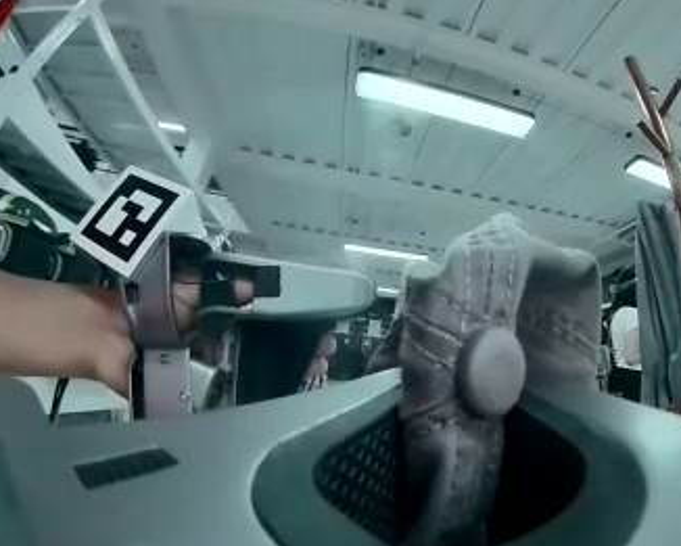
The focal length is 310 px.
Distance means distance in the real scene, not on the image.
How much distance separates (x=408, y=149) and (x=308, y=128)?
0.996 metres

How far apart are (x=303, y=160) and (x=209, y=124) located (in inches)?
42.69

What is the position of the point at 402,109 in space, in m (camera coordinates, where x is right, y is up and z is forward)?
(0.441, 1.327, 2.351)

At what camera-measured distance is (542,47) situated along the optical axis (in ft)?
4.481

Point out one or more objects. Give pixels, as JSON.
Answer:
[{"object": "cap", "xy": [473, 352]}]

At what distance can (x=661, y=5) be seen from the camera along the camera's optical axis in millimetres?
718

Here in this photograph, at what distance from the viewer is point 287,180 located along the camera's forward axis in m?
3.966

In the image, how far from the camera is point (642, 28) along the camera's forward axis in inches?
35.78

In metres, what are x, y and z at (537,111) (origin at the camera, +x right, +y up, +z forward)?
(1.474, 1.238, 1.892)

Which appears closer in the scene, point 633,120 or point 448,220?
point 633,120

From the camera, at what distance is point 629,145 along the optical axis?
1.836 metres

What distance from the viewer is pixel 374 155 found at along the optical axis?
3117 mm

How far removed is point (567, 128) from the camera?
194.8 centimetres

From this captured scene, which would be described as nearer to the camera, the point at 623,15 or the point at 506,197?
the point at 623,15

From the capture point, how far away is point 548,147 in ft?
7.354

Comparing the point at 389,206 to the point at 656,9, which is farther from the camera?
the point at 389,206

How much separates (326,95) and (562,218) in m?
3.331

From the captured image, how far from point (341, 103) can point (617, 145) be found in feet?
8.376
